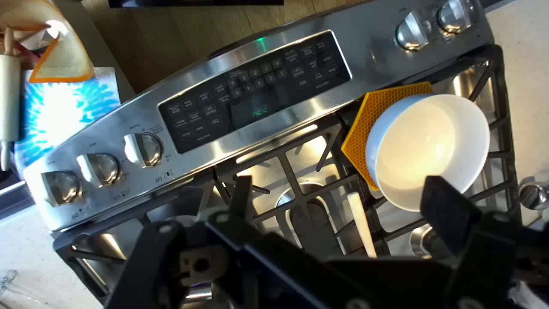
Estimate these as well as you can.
Determine whether the white bowl at (429,146) or the measuring cup at (533,195) is closer to the camera.
Answer: In this photo, of the white bowl at (429,146) and the measuring cup at (533,195), the one closer to the camera is the white bowl.
Please report the distance between the lens and point (243,102). [m]
Answer: Relative to the camera, point (243,102) sits at a depth of 0.480 meters.
Taking depth into account, what's the distance between point (215,197) and the counter at (526,85) (m)?
Answer: The segment joining point (215,197) and the counter at (526,85) has a length of 0.575 meters.
Need depth of the counter at (526,85) from the camera. [m]
Answer: The counter at (526,85) lies at roughly 0.554 meters from the camera.
which one is more distant point (133,42) or point (465,65)
Answer: Comparing point (465,65) and point (133,42), the more distant object is point (133,42).
Is point (215,197) less than 0.92 meters away from where the picture was taken? Reply YES or NO.
Answer: YES
Measure the straight-line distance from the measuring cup at (533,195) to the white bowl at (429,146). [m]
Answer: The segment joining the measuring cup at (533,195) and the white bowl at (429,146) has a length of 0.285 meters.
Please report the distance between the lens and point (406,171). [m]
Answer: Point (406,171) sits 0.541 meters from the camera.
